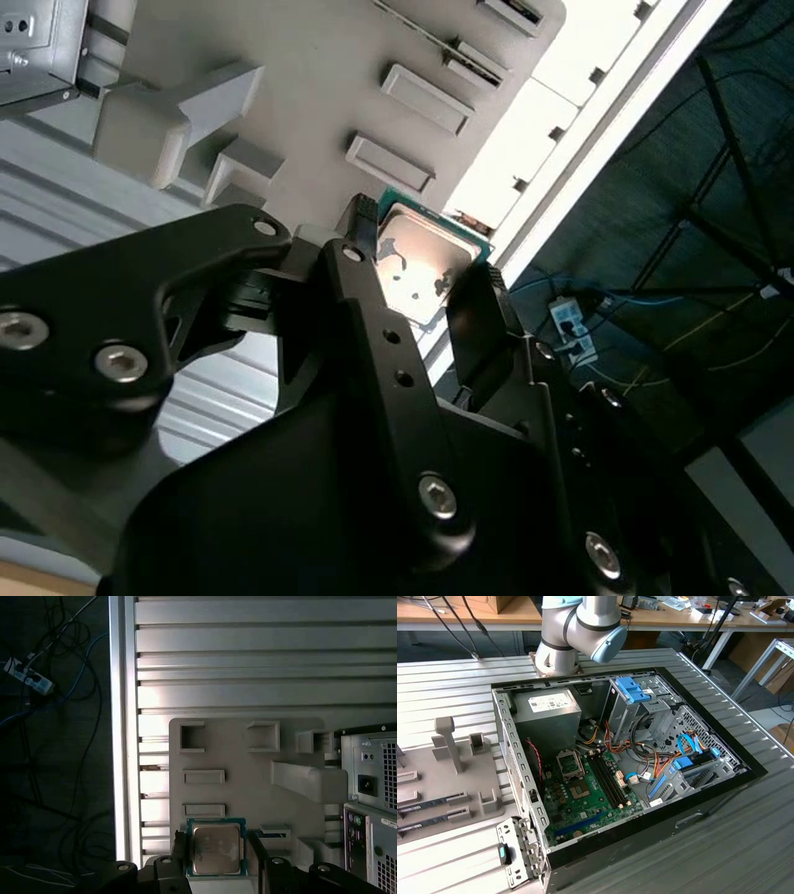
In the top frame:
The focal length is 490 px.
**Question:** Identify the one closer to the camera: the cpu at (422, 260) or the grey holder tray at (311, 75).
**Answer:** The cpu.

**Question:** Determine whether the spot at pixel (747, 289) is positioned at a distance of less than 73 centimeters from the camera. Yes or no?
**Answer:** No.

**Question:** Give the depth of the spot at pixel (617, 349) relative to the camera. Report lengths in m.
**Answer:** Approx. 1.400 meters.

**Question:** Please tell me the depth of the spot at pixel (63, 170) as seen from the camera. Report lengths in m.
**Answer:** Approx. 0.336 meters.

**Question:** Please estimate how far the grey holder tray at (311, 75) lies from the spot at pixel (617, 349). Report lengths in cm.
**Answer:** Approx. 133.1 centimeters.

